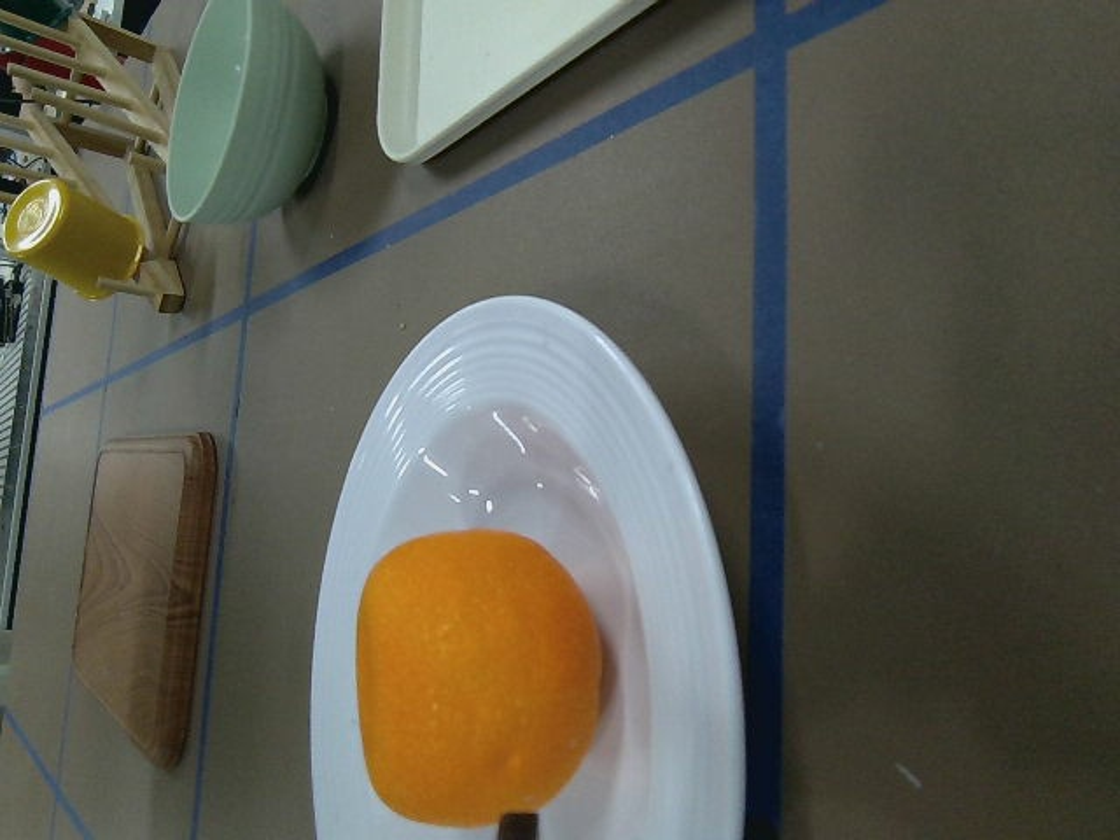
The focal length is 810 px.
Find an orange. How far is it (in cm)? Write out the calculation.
Location: (480, 655)
Edges: (357, 678), (599, 678)
Size in the image = 599 - 357 = 242 px
Actual size ~ 5.9 cm
Depth = focal length * actual size / size in the image = 810 * 5.9 / 242 = 19.7 cm
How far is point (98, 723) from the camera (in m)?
0.670
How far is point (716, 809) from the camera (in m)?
0.160
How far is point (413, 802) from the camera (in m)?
0.186
